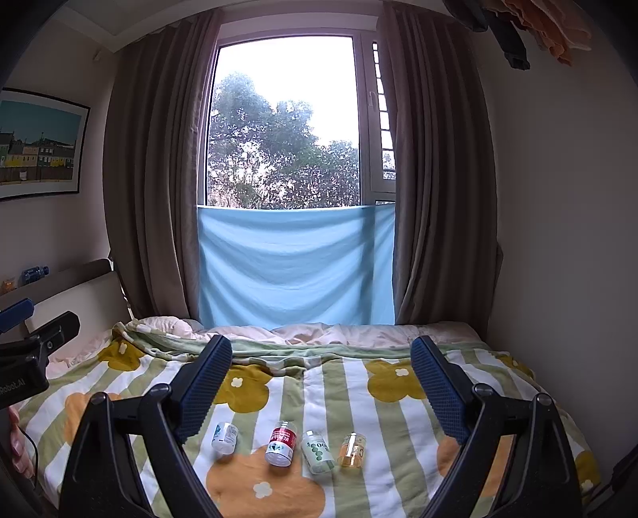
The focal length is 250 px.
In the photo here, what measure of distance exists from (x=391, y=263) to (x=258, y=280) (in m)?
0.729

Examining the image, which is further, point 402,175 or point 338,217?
point 338,217

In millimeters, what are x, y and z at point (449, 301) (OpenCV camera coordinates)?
(706, 166, 1195)

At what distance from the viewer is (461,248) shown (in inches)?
43.00

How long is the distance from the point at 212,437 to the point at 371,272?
1090 mm

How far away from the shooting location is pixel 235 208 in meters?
1.217

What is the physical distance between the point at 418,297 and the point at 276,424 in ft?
2.985

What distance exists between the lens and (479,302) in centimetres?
112.1

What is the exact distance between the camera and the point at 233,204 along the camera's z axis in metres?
1.212

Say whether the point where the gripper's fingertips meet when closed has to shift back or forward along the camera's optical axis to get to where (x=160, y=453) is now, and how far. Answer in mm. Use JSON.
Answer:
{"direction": "back", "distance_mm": 85}

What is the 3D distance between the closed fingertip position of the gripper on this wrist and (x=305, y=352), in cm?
80.8

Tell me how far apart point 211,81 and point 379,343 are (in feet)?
5.175

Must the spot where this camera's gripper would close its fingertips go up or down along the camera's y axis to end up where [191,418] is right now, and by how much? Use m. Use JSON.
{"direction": "down", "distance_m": 0.018}

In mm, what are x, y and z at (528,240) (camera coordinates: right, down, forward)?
(924, -136, 786)

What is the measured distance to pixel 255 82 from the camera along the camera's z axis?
3.355 ft

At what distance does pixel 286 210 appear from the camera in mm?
1220

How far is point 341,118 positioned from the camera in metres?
1.103

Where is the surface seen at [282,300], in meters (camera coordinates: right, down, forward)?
(-0.201, 0.157, 1.314)

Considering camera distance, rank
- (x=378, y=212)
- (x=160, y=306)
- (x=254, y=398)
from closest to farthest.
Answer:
(x=254, y=398) < (x=160, y=306) < (x=378, y=212)

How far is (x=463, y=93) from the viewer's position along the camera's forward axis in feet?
2.692

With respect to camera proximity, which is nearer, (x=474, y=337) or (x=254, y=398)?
(x=254, y=398)

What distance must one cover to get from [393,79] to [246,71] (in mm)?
810

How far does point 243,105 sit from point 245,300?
3.563 feet

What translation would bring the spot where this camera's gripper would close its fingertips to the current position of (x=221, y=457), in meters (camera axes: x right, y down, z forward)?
(-0.252, 0.440, 0.326)

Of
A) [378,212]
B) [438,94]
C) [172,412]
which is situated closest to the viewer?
[172,412]

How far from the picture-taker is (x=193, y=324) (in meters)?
1.064

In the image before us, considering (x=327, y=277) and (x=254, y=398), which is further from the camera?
(x=327, y=277)
